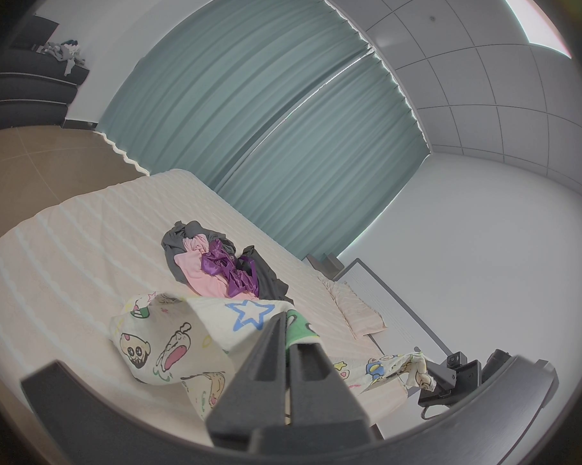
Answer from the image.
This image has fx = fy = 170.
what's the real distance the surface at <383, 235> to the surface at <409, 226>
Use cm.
33.5 cm.
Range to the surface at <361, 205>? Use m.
2.036 m.
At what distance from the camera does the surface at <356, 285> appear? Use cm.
173.5 cm.
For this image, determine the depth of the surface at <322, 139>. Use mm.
1584 mm.
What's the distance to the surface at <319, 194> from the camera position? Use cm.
183.5 cm.
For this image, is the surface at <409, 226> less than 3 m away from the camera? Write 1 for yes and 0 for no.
1
